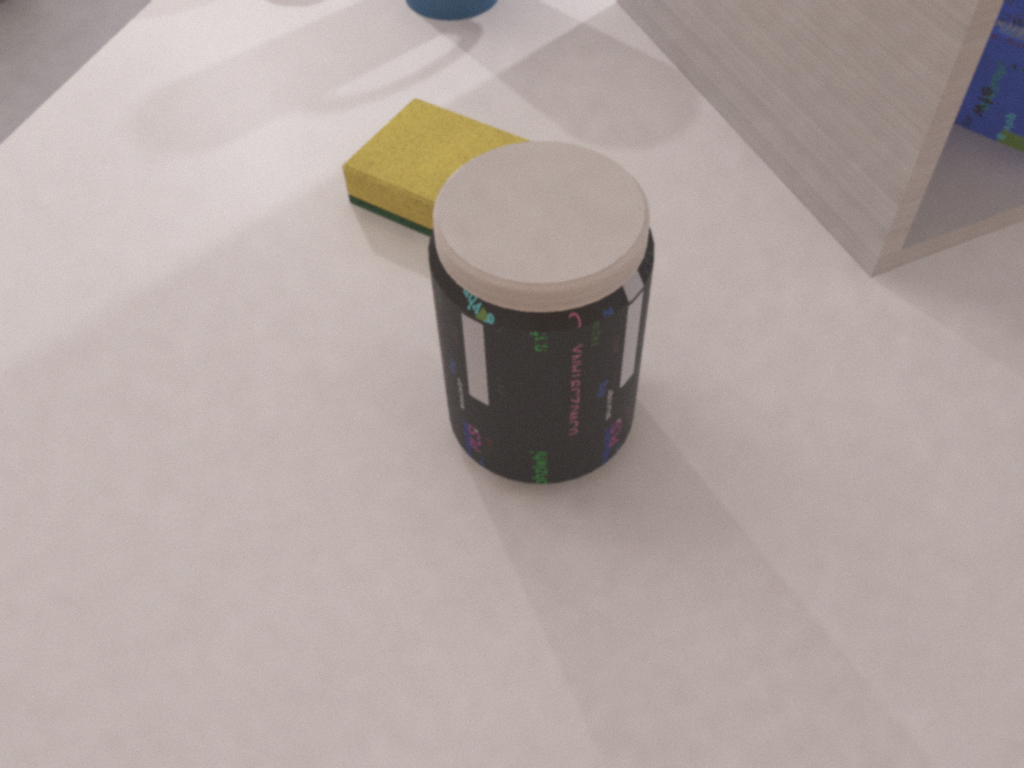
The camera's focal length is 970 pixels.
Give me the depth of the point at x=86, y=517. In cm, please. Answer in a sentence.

The camera is separated from the point at x=86, y=517 by 44.1 centimeters.

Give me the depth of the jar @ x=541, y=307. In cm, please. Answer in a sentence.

The camera is separated from the jar @ x=541, y=307 by 34.9 centimeters.

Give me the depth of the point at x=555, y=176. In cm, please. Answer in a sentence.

The camera is separated from the point at x=555, y=176 by 37.6 centimeters.

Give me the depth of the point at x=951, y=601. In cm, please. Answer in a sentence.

The camera is separated from the point at x=951, y=601 by 40.6 centimeters.

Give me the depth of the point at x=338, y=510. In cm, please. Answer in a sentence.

The camera is separated from the point at x=338, y=510 by 44.0 centimeters.

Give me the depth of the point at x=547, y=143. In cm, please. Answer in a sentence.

The camera is separated from the point at x=547, y=143 by 38.8 centimeters.

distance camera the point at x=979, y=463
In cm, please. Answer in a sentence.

From the lens, the point at x=979, y=463 is about 44.7 centimeters away.

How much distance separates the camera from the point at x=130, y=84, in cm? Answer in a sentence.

Relative to the camera, the point at x=130, y=84 sits at a depth of 63.9 centimeters.

